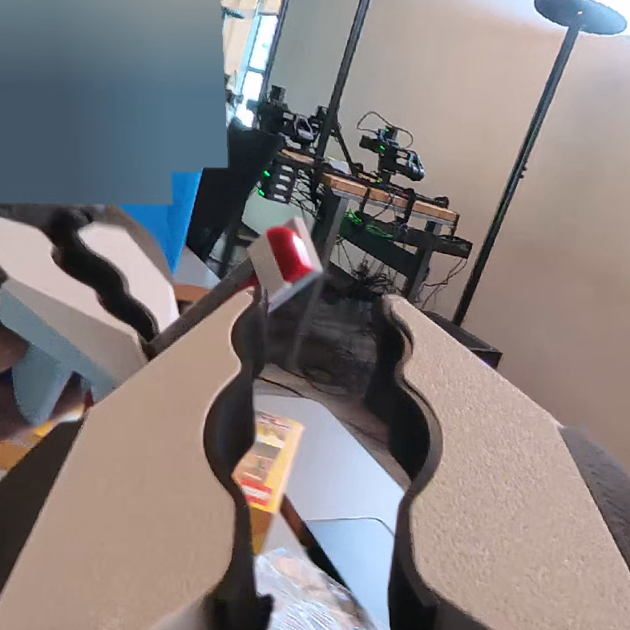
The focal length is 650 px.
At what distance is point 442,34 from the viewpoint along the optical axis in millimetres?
3998

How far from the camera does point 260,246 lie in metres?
0.170

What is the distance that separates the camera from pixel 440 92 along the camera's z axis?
12.994ft

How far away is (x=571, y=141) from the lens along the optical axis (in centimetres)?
312.1

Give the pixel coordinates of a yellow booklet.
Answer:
[268,463]
